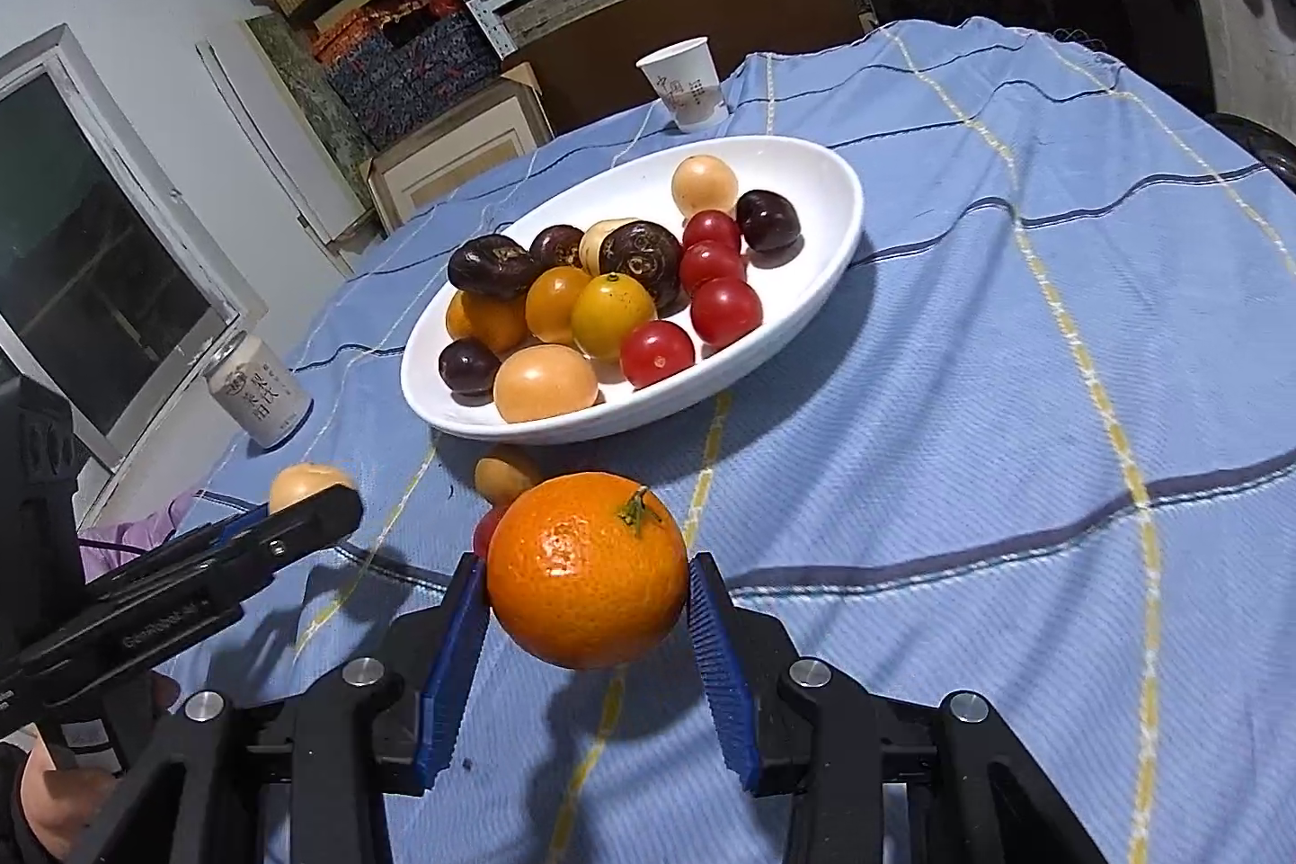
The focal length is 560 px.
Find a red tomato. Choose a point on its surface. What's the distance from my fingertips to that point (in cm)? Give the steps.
Where the fingertips would meet: pixel (594, 580), depth ≈ 12.9 cm
Red tomato: pixel (658, 348), depth ≈ 19.9 cm
Forward = object depth - fingertip depth = 19.9 - 12.9 = 7.0 cm
Right of the fingertips ≈ 2.4 cm
Down from the fingertips ≈ -6.6 cm
Total distance = √(forward² + right² + down²) = √(7.0² + 2.4² + (-6.6)²) = 9.9 cm
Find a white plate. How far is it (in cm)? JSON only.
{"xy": [812, 177], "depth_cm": 25.1}
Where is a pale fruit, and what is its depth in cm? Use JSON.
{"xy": [703, 182], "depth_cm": 28.2}
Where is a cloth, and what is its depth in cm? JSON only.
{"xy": [1017, 469], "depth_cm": 12.9}
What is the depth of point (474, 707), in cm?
16.5
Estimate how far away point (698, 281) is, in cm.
22.5
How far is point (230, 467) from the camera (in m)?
0.435
